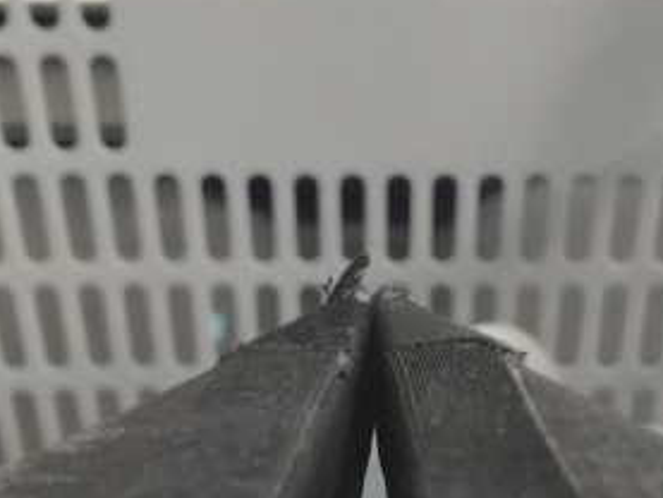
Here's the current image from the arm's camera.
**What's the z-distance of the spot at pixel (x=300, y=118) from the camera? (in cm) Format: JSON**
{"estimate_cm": 49.2}

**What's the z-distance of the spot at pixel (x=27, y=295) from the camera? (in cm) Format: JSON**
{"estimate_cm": 54.6}

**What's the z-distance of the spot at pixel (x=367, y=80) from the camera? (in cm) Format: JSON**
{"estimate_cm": 48.5}

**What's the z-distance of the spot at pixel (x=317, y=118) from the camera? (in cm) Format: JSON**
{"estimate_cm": 49.2}

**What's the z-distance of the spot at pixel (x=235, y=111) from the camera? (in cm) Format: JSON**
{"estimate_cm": 49.0}

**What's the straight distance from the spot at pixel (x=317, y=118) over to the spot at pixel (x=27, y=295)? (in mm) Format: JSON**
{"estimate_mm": 130}

